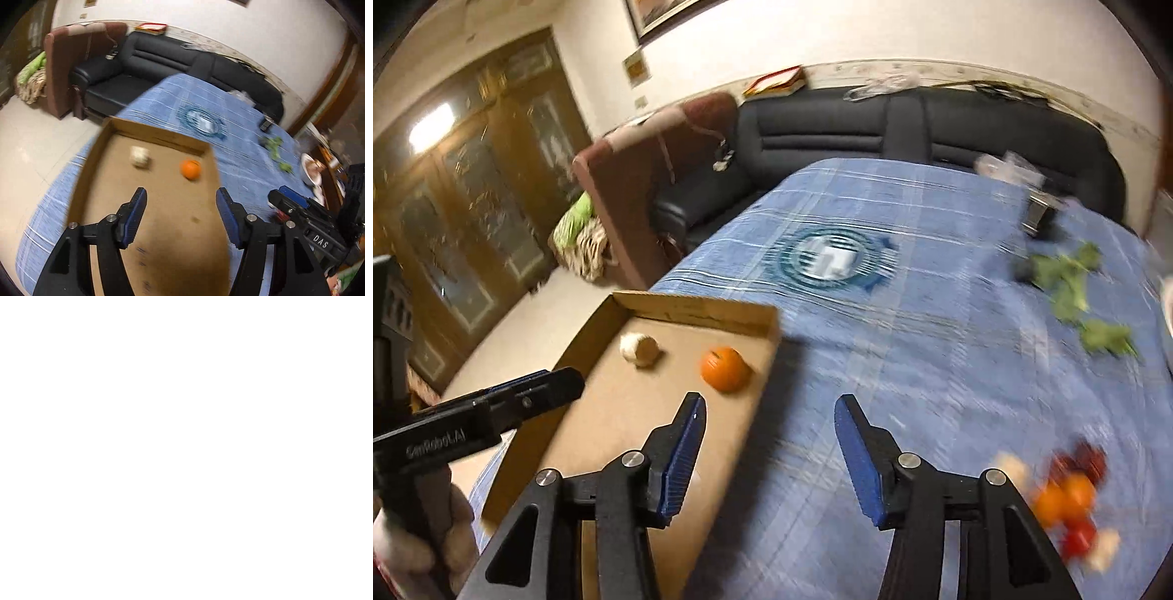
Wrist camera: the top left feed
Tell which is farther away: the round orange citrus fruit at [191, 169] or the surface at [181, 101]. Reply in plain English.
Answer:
I'd go with the surface at [181, 101].
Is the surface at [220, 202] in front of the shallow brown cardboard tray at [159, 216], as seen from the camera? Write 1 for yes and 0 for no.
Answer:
1
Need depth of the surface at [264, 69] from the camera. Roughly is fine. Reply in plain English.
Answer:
Close to 1110 mm.
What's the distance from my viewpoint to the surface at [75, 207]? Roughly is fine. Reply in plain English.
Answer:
Estimated at 124 mm.
